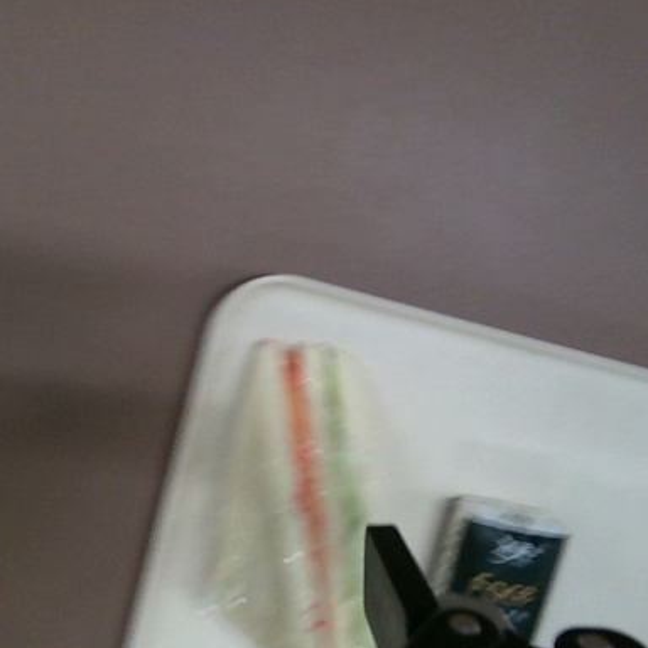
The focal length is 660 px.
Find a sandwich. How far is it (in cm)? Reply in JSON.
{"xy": [297, 512], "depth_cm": 34.5}
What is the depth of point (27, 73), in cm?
30.6
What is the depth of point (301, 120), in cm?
31.8
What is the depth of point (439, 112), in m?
0.321
